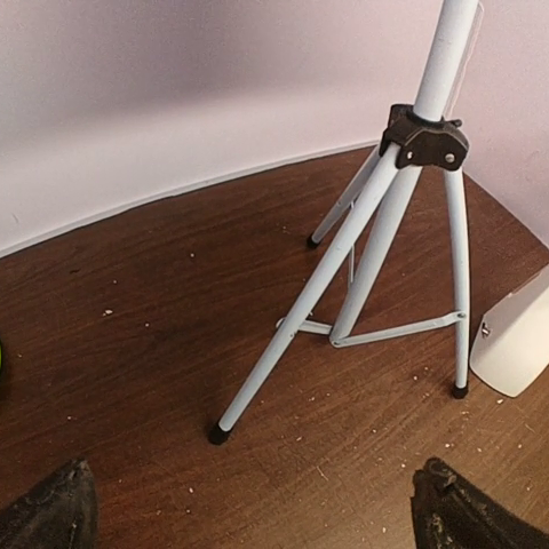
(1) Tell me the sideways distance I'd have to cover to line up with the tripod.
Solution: 0.097 meters right
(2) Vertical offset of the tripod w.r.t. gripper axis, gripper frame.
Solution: 0.082 meters up
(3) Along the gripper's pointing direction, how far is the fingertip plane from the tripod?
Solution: 0.161 meters
